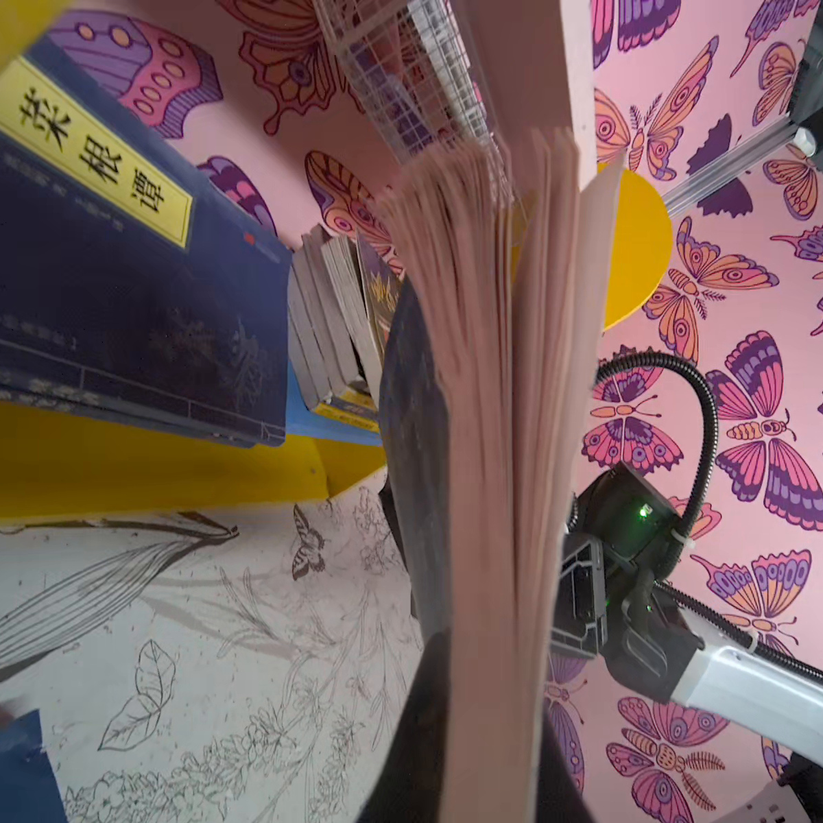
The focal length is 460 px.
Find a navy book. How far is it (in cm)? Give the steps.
Location: (54, 267)
Endpoints: (48, 406), (108, 93)
Span in the image = sqrt((108 - 48)**2 + (406 - 93)**2) = 319 px
Physical span ~ 13.7 cm
Depth = focal length * physical span / span in the image = 460 * 13.7 / 319 = 19.8 cm
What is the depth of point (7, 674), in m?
0.256
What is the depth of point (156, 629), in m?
0.338
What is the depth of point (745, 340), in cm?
83.3
